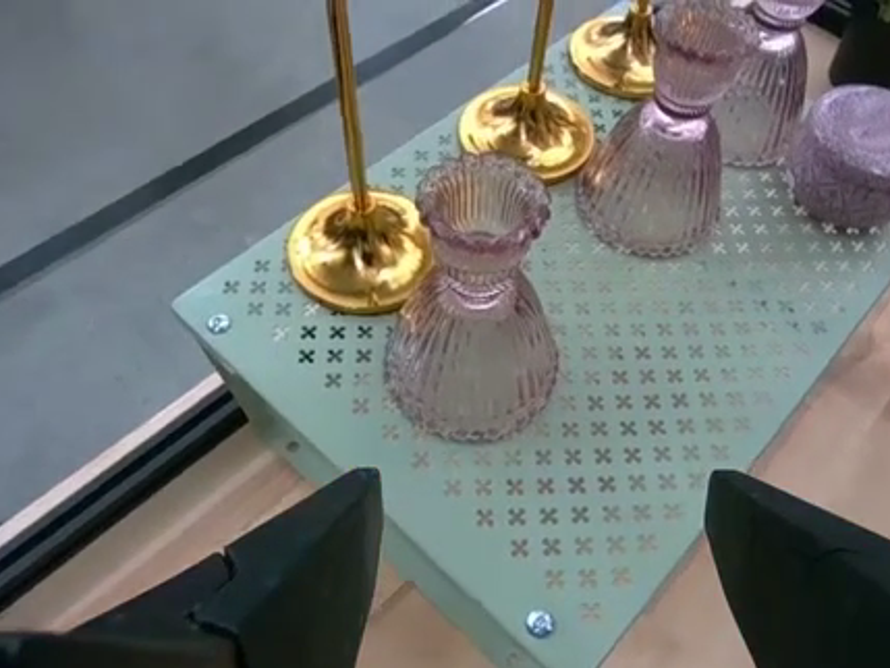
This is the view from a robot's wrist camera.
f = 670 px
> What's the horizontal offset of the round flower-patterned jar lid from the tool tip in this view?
Right 16.0 cm.
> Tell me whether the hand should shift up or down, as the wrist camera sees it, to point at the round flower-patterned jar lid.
Up.
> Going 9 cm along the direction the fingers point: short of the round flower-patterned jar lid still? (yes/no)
Yes.
